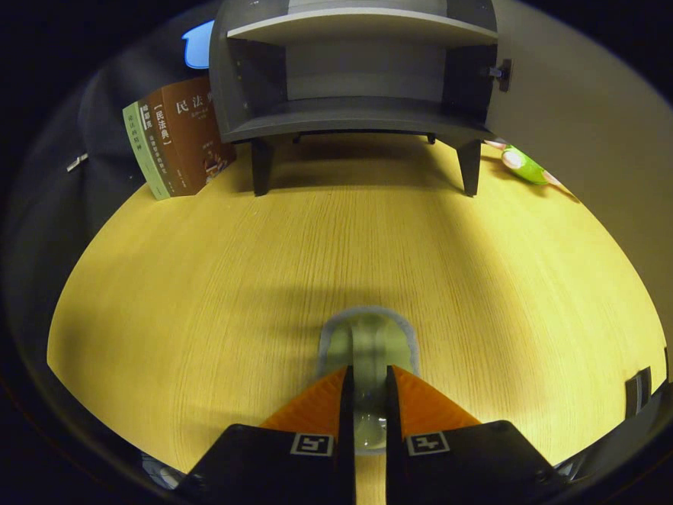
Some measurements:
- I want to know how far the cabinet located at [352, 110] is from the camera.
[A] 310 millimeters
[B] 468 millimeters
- A
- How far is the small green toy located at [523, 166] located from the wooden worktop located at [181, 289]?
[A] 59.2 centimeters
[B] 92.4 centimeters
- A
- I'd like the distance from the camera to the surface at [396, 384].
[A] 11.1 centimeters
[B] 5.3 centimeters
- A
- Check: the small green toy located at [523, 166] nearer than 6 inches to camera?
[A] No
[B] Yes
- A
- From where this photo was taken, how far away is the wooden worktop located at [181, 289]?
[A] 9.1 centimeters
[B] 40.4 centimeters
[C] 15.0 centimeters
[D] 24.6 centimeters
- D
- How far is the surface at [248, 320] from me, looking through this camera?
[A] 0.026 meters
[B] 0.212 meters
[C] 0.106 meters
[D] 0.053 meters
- B
